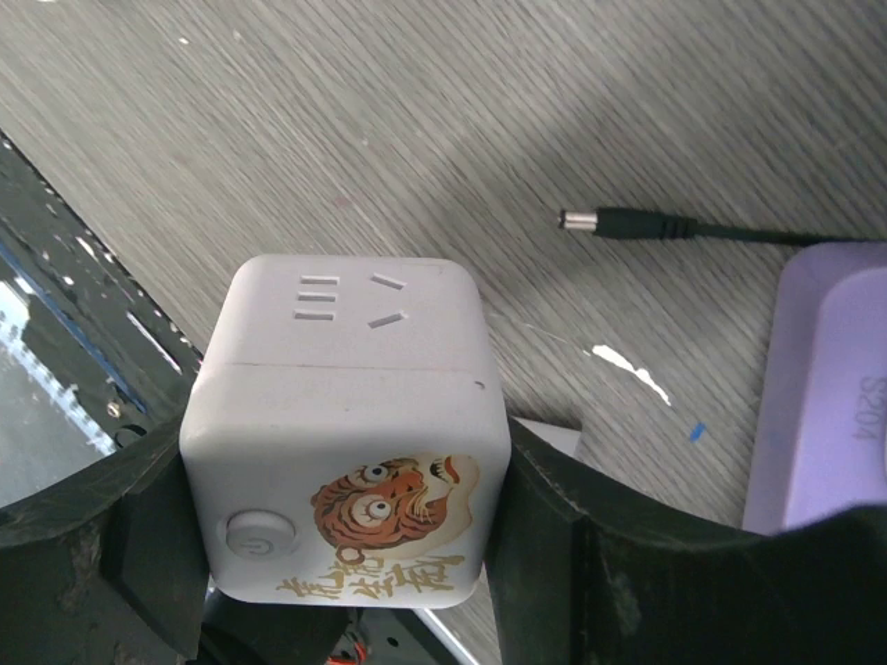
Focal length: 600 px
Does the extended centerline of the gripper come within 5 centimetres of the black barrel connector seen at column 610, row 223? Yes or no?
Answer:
no
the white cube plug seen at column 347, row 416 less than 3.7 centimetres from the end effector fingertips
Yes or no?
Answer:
no
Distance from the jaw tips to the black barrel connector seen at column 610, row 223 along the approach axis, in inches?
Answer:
~1.8 inches
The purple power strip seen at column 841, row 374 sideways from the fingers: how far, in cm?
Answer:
10.4 centimetres right
